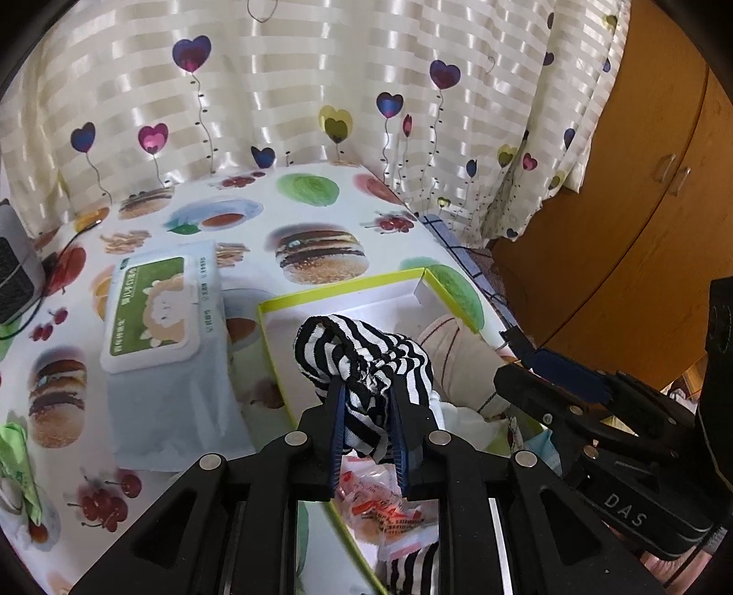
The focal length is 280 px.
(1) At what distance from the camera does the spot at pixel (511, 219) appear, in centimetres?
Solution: About 74.6 centimetres.
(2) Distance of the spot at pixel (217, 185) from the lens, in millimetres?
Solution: Approximately 343 millimetres.
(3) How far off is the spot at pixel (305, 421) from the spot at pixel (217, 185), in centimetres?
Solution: Best guess: 38.9 centimetres.
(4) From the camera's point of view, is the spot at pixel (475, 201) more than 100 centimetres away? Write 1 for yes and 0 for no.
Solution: 0
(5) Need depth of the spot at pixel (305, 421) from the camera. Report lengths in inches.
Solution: Somewhere near 3.6 inches.
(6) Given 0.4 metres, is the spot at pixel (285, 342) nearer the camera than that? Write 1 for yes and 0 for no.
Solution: 1
